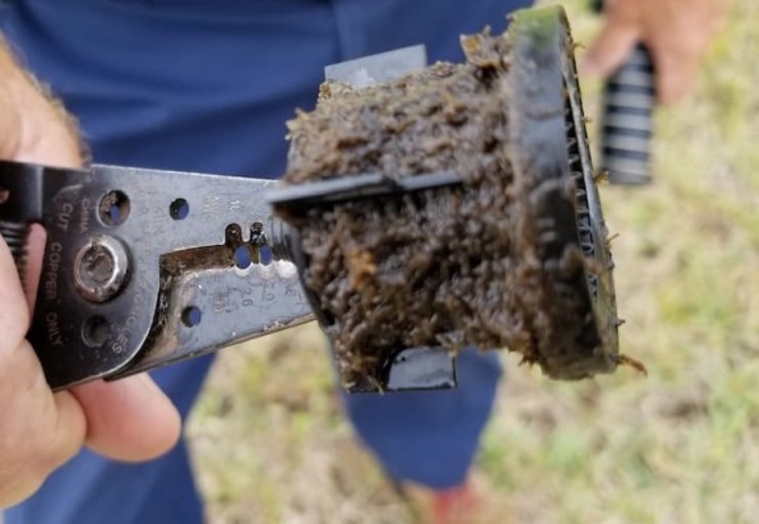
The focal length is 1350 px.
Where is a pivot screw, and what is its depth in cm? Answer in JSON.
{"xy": [100, 269], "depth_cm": 20.8}
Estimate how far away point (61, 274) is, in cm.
21.2
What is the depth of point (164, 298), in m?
0.20
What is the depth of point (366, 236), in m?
0.17
